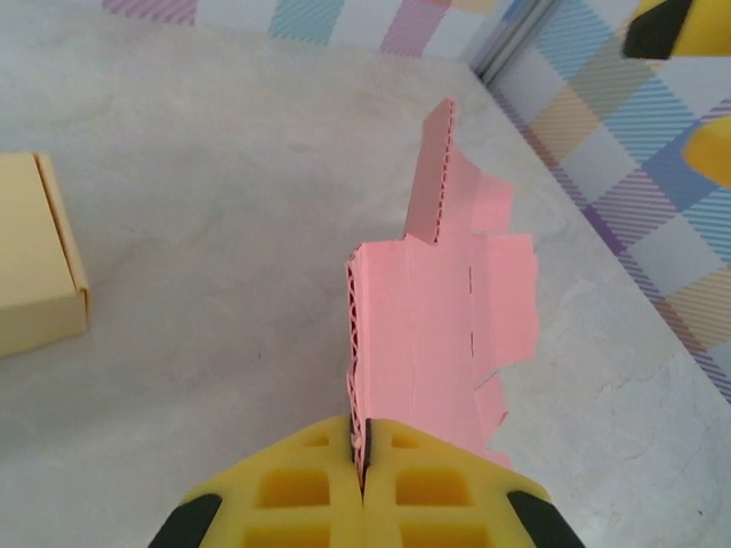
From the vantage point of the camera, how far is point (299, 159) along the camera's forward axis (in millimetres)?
437

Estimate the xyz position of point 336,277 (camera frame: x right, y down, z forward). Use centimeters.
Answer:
(-1.9, 0.2, 38.0)

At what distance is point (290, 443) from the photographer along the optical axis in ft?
0.256

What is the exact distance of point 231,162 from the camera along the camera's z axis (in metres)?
0.395

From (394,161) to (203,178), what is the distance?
222 mm

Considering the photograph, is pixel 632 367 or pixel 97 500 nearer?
pixel 97 500

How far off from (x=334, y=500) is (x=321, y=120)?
1.549ft

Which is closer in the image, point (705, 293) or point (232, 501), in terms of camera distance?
point (232, 501)

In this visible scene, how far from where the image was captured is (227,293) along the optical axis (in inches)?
12.81

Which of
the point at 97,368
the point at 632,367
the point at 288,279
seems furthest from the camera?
the point at 632,367

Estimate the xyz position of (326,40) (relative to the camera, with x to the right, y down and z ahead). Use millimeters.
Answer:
(-43, -305, 578)

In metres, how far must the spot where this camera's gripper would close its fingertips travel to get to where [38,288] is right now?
0.219

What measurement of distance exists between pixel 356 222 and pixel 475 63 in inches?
20.06

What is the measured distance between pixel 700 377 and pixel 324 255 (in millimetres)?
509

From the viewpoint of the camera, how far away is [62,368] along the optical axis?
253mm

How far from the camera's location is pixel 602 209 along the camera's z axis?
0.700 metres

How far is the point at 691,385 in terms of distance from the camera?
53.7 cm

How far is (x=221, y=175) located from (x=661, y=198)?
0.605 m

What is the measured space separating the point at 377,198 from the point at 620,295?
14.03 inches

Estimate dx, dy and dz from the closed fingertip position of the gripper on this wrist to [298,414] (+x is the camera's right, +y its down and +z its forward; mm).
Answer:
(-41, 58, 207)

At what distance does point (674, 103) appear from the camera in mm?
602

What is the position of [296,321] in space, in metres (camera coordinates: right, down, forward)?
(-0.047, 0.035, 0.339)

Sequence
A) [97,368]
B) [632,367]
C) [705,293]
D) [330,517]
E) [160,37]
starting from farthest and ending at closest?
[705,293] → [632,367] → [160,37] → [97,368] → [330,517]

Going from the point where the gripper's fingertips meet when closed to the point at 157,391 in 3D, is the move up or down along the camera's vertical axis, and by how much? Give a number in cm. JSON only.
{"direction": "down", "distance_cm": 3.5}

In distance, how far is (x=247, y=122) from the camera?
1.419 ft

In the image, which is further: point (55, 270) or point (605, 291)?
point (605, 291)

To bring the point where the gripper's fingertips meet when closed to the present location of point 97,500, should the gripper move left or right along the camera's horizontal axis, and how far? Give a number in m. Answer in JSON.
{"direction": "left", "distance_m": 0.136}
